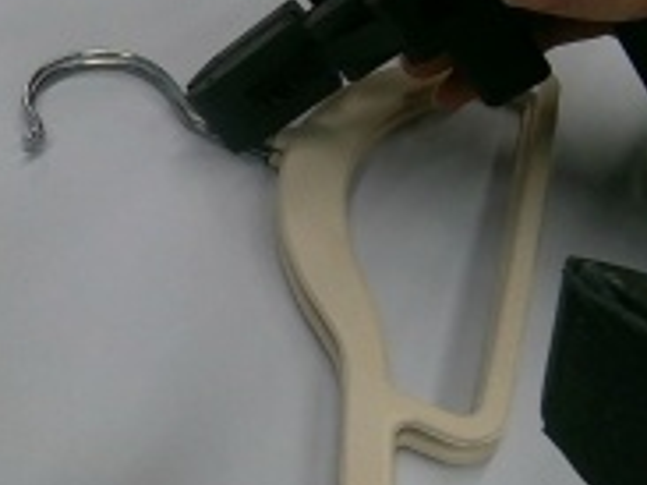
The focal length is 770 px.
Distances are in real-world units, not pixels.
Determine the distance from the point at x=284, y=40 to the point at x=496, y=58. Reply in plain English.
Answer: About 53 millimeters apart.
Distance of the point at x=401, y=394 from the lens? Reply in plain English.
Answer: It's roughly 183 millimeters from the lens.
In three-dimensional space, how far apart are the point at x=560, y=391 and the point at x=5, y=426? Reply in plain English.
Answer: Close to 112 millimeters.
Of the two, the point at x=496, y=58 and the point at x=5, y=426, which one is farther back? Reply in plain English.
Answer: The point at x=496, y=58 sits farther back.
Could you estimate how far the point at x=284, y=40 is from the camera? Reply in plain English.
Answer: Estimated at 209 millimeters.
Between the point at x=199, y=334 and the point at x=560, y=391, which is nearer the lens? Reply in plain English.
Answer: It looks like the point at x=560, y=391 is nearer.
